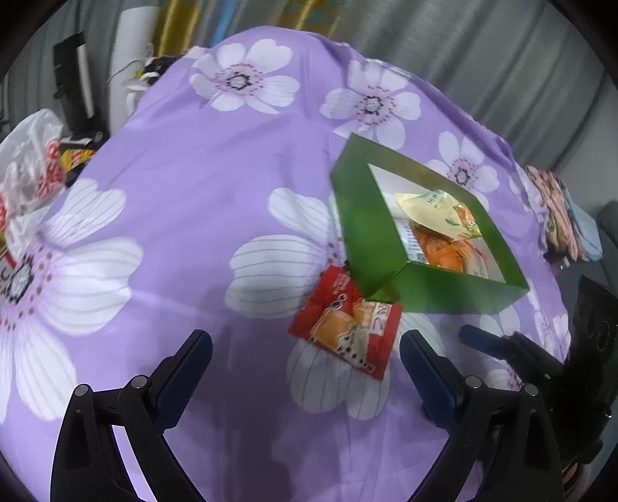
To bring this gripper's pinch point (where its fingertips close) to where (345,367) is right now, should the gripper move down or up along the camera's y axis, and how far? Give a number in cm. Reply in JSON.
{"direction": "down", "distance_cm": 4.0}

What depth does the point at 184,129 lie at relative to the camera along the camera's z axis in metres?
0.25

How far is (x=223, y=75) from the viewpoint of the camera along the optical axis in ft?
1.13

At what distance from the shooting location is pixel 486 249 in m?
0.31

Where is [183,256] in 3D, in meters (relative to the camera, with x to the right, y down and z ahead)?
(-0.091, -0.005, 0.158)

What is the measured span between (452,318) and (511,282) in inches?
5.61

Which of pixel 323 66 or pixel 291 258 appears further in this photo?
pixel 323 66

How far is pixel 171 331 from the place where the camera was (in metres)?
0.13

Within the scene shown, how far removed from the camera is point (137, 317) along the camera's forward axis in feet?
0.39

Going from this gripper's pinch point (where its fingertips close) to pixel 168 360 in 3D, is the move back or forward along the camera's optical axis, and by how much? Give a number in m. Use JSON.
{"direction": "back", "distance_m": 0.053}

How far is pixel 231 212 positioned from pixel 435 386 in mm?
195

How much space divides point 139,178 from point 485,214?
482 mm

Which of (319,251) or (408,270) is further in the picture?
(319,251)

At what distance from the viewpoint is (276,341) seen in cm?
15.1

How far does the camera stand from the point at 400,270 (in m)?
0.15

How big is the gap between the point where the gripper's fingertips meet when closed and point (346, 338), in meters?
0.04

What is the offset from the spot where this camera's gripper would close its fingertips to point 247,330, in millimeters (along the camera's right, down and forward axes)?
(-39, 9, 18)

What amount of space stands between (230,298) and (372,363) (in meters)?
0.11

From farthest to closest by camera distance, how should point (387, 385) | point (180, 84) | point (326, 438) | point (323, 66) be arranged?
point (323, 66)
point (180, 84)
point (387, 385)
point (326, 438)

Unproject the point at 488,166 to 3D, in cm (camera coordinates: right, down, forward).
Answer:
(49.0, -26.2, 46.4)

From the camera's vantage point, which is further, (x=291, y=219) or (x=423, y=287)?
(x=291, y=219)

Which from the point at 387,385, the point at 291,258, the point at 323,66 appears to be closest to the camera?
the point at 387,385

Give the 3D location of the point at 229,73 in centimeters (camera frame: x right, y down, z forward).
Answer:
(-15.8, -38.6, 34.9)

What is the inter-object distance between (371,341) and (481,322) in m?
0.20

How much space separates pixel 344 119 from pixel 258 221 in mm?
375

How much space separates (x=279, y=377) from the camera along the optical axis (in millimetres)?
137

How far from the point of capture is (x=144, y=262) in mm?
141
